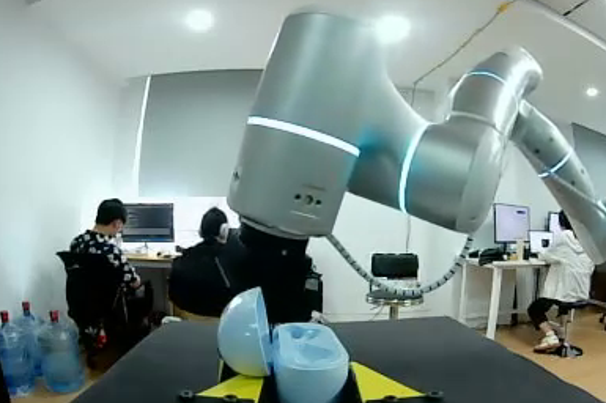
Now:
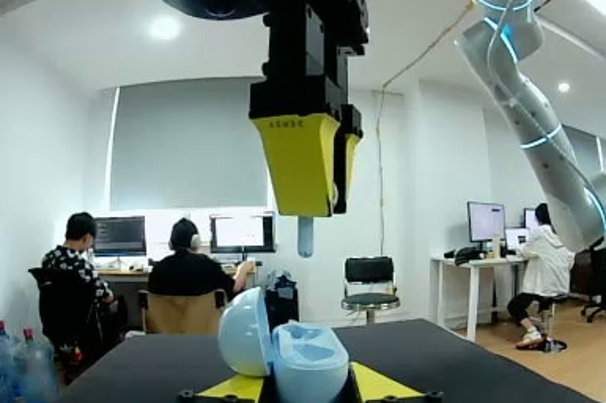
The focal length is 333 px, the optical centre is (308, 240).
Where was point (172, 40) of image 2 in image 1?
[205, 31]
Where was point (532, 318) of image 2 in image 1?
[551, 322]
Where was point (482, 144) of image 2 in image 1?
[510, 145]
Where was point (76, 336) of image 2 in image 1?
[102, 319]
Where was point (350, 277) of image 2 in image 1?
[375, 272]
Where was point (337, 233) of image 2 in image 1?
[365, 227]
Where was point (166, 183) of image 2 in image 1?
[195, 172]
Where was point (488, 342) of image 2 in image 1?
[507, 343]
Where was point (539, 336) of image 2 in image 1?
[556, 340]
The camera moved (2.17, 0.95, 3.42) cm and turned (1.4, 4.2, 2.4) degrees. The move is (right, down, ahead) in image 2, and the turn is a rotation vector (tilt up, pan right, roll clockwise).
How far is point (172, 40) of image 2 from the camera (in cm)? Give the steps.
In image 1: (205, 31)
Lens distortion: too large to triangulate
Depth ≈ 202.7 cm
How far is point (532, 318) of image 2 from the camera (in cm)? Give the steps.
In image 1: (551, 322)
Lens distortion: too large to triangulate
Depth ≈ 216.1 cm
